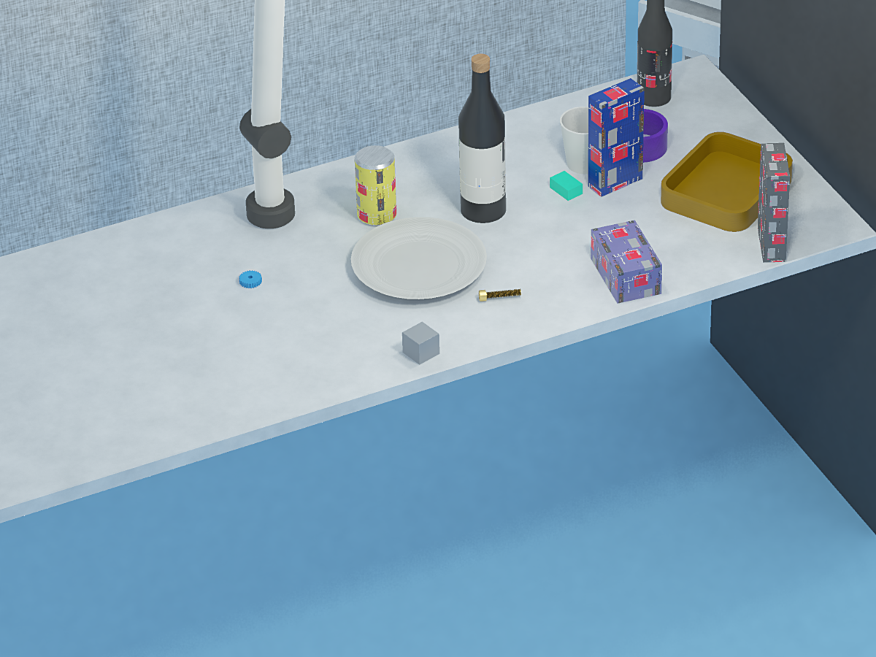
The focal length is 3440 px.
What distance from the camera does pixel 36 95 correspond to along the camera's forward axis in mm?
5897

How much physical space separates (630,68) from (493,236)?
1.652 meters

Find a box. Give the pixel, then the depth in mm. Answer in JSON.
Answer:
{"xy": [625, 261], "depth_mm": 5500}

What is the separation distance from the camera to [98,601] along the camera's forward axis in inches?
235.41

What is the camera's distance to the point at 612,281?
18.094 feet

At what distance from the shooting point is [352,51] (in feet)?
20.140

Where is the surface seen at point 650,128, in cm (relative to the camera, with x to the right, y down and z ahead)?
(36.2, -34.2, 586.9)

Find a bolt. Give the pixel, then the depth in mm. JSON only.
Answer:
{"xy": [497, 293], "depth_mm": 5522}

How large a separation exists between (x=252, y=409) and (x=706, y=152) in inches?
38.63

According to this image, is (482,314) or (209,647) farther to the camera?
(209,647)

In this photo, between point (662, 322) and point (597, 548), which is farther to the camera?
point (662, 322)

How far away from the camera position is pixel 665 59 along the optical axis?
5.890m

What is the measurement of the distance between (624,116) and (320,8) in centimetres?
67.5

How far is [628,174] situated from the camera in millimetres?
5751

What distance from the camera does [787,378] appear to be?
20.427ft

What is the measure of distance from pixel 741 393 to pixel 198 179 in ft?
3.569

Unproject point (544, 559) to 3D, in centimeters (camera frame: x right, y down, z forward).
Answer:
(18.6, 40.5, 603.8)

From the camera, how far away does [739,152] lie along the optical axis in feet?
19.073

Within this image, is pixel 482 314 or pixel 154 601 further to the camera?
pixel 154 601
